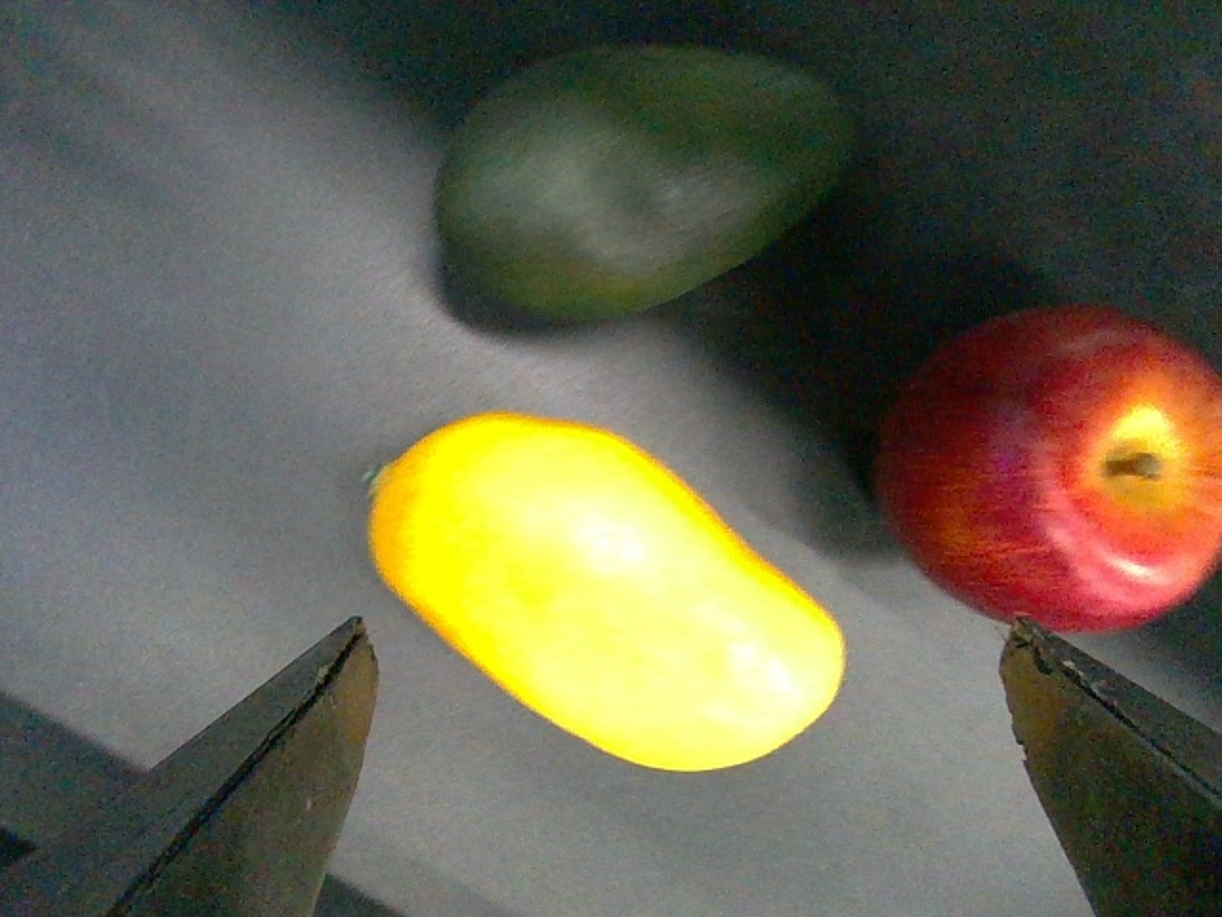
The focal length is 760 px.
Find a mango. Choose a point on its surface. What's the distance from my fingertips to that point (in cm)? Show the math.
Where the fingertips would meet: pixel (672, 638), depth ≈ 10.0 cm
Mango: pixel (602, 583), depth ≈ 16.0 cm
Ahead = object depth - fingertip depth = 16.0 - 10.0 = 6.0 cm
Right of the fingertips ≈ -1.0 cm
Down from the fingertips ≈ 0.2 cm
Distance = sqrt(ahead^2 + right^2 + down^2) = sqrt(6.0^2 + (-1.0)^2 + 0.2^2) = 6.1 cm
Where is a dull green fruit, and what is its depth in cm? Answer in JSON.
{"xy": [640, 172], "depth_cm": 14.9}
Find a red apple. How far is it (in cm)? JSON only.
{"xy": [1060, 469], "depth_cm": 15.7}
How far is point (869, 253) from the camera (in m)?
0.216
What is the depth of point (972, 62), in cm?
22.1
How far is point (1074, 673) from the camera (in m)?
0.086
